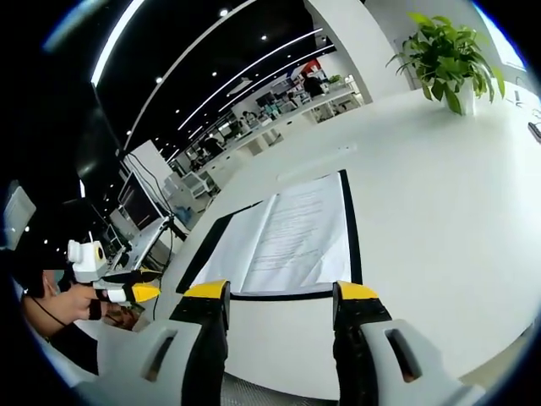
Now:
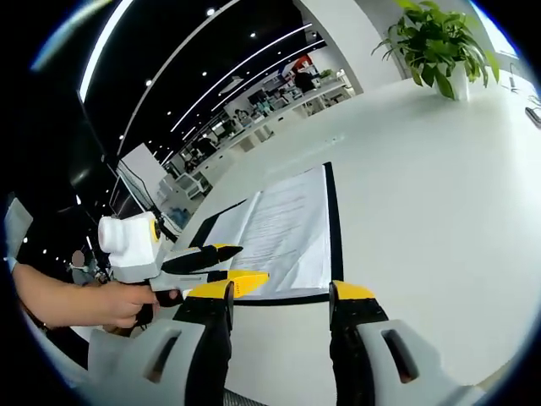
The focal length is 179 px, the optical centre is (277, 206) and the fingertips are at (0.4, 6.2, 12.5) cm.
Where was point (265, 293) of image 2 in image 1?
[289, 288]
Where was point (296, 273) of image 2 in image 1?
[319, 270]
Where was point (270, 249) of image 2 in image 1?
[292, 248]
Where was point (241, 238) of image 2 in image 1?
[260, 238]
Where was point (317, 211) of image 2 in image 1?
[336, 215]
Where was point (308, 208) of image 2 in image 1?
[327, 212]
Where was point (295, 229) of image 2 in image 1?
[315, 231]
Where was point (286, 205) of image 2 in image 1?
[304, 208]
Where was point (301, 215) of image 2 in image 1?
[320, 218]
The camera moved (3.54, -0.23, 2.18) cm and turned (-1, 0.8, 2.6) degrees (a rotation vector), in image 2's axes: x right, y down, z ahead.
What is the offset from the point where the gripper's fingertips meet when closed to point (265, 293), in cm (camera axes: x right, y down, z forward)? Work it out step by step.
Same point in image 1: (289, 288)
Lens distortion: too large to triangulate
Depth ≈ 21.9 cm
Right of the camera ≈ -1.7 cm
Down from the camera ≈ 11.5 cm
From the fingertips = (right, down, depth) - fingertips = (-1.7, 11.5, 21.9) - (0.4, 6.2, 12.5) = (-2.1, 5.3, 9.4) cm
Between the fingers? no
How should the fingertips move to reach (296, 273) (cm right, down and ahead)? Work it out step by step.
Same point in image 1: (319, 270)
Lens distortion: too large to triangulate
Depth ≈ 20.8 cm
Right of the camera ≈ 2.2 cm
Down from the camera ≈ 8.2 cm
From the fingertips = (right, down, depth) - fingertips = (2.2, 8.2, 20.8) - (0.4, 6.2, 12.5) = (1.8, 2.0, 8.3) cm
Between the fingers? no
